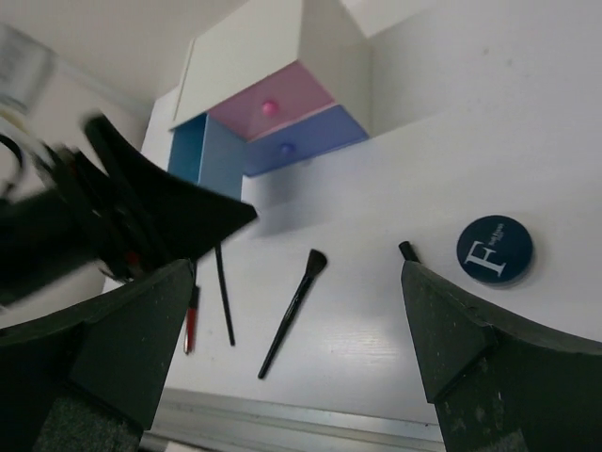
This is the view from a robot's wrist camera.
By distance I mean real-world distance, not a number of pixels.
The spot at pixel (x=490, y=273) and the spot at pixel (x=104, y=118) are 12.3 inches apart.
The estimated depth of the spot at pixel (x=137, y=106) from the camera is 40.6 inches.
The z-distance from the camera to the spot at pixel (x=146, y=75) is 36.6 inches.
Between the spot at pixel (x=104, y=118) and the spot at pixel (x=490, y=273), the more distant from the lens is the spot at pixel (x=490, y=273).
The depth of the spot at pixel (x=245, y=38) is 18.2 inches.
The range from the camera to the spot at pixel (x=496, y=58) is 16.6 inches.
